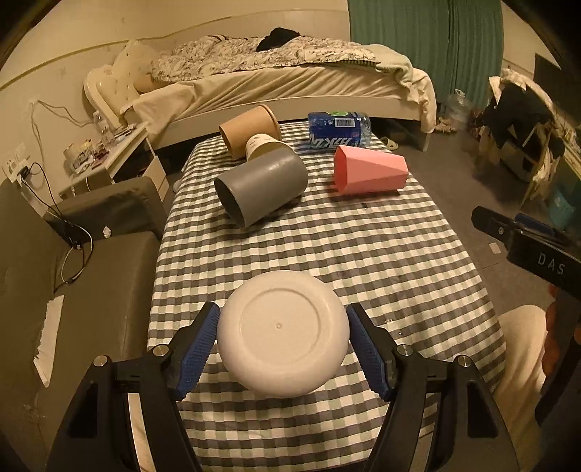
Compute the depth of the surface at x=345, y=88 in camera coordinates. In centimeters, please.

~98.0 centimeters

Depth-wise, which is further back, the surface at x=297, y=281 or the surface at x=419, y=162?

The surface at x=419, y=162

Compare the depth of the surface at x=202, y=158 and the surface at x=249, y=87. Which is farther?

The surface at x=249, y=87

Give me the depth of the surface at x=389, y=284. In centimeters, please.

~21.2 centimeters

